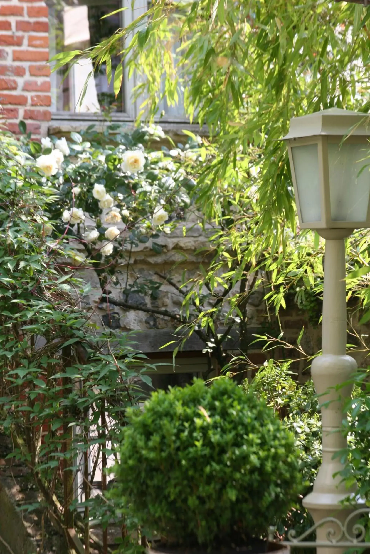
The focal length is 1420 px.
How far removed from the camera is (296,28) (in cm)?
589

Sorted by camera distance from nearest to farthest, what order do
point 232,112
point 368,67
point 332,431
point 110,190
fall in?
point 332,431 → point 368,67 → point 232,112 → point 110,190

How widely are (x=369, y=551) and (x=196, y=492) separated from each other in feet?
7.91

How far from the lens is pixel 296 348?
653 centimetres

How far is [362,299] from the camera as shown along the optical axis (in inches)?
277

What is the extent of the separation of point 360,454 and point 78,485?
3330mm

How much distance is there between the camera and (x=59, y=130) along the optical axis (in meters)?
9.91

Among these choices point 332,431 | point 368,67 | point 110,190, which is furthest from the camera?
point 110,190

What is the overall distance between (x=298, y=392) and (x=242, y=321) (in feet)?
9.20

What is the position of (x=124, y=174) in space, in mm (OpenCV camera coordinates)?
(-391, -658, 9133)

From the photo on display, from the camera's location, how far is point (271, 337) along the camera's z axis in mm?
8250

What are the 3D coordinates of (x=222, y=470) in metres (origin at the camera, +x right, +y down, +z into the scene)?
(0.09, 0.45, 3.31)

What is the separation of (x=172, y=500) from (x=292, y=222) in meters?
3.00

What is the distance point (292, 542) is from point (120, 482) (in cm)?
50

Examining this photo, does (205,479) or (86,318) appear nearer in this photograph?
(205,479)

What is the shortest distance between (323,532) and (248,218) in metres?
3.84

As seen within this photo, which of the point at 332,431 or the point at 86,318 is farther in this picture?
the point at 86,318

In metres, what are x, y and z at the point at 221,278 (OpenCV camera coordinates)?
(0.25, 0.01, 9.72)

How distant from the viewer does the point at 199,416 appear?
3.47m

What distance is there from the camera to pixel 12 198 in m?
6.70

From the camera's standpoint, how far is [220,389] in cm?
364

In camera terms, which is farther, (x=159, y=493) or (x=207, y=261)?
(x=207, y=261)

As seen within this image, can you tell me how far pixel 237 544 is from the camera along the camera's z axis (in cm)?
349
